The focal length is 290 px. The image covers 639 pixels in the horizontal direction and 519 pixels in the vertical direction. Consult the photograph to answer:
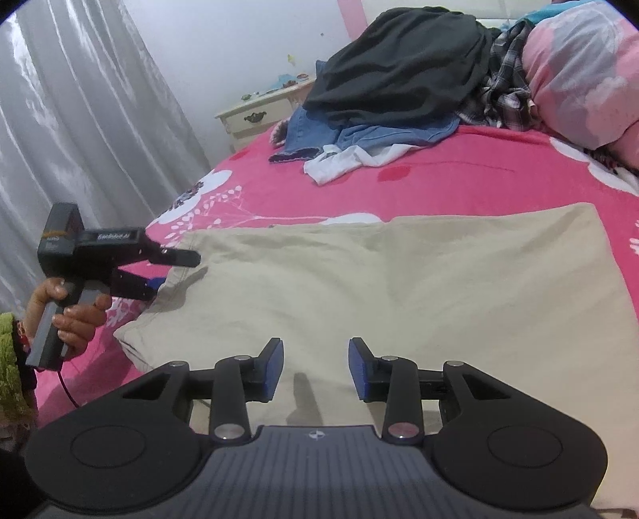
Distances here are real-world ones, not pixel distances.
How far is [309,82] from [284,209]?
42.34 inches

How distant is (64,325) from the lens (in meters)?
0.210

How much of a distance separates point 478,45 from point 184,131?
1.427 meters

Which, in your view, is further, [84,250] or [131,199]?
[131,199]

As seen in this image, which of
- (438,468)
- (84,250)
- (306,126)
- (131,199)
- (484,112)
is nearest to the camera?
(438,468)

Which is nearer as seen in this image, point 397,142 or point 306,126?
point 397,142

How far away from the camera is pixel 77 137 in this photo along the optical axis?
0.886m

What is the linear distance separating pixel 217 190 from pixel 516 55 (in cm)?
61.3

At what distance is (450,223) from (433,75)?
361 millimetres

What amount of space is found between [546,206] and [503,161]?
12.0cm

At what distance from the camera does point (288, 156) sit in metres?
0.542

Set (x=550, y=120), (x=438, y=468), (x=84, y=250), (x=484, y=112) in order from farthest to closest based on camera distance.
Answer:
(x=484, y=112), (x=550, y=120), (x=84, y=250), (x=438, y=468)

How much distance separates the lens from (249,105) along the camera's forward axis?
49.79 inches

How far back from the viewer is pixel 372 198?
357 mm

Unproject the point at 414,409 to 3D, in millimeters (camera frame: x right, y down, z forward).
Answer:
(23, 33, 63)

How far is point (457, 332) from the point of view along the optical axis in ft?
0.499

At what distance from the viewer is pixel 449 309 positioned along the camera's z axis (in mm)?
166

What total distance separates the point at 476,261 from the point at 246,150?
25.79 inches

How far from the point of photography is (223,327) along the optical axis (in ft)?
0.784

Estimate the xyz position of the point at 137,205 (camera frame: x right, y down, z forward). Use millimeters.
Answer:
(-868, -320, 1229)

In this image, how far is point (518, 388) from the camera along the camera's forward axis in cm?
12.0

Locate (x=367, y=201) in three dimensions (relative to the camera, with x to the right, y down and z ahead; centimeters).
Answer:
(6.1, -8.7, 35.7)

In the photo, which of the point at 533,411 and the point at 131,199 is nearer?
the point at 533,411
